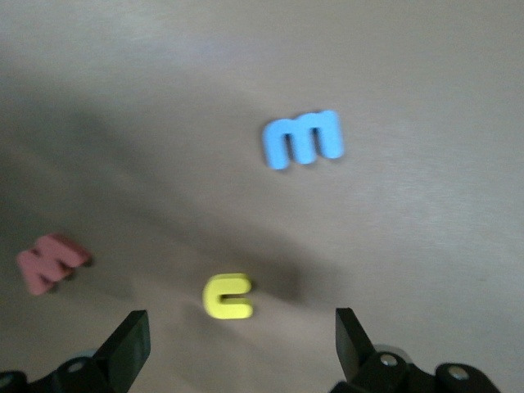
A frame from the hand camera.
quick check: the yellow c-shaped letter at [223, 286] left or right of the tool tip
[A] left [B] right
A

